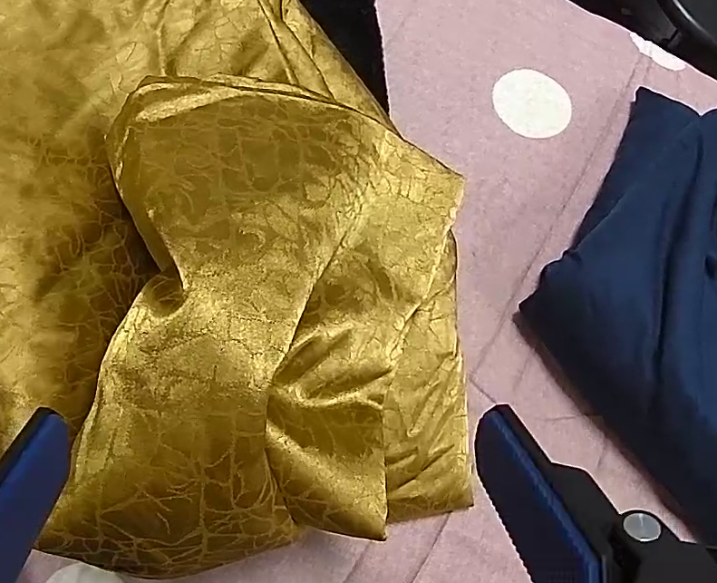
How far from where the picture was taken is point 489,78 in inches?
17.04

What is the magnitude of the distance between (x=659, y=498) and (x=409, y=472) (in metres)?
0.200

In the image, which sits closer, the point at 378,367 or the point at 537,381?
the point at 378,367

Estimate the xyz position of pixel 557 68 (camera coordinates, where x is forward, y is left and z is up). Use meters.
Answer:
(0.445, -0.184, 0.192)

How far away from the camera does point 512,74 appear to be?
1.433 ft

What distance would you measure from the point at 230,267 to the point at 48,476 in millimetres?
101

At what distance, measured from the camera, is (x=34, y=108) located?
24.8cm

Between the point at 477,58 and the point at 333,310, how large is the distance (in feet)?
1.012

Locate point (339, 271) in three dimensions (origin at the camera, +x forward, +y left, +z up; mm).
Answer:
(249, 8, 9)

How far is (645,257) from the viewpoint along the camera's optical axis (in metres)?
0.324

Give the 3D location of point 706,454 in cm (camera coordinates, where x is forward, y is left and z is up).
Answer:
(29.4, -22.6, -10.5)

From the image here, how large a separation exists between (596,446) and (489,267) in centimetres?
14.8

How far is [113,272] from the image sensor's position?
0.840 ft

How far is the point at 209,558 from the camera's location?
0.208 meters

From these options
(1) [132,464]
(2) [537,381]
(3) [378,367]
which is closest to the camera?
(1) [132,464]

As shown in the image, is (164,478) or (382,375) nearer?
(164,478)

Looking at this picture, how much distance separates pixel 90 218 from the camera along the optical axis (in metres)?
0.257

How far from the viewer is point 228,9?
0.301 metres

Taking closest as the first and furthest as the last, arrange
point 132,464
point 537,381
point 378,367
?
point 132,464 → point 378,367 → point 537,381

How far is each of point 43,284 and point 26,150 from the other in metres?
0.077

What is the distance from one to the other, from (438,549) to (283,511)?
161mm

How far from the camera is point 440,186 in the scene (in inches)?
11.69

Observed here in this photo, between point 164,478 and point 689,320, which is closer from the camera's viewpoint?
point 164,478
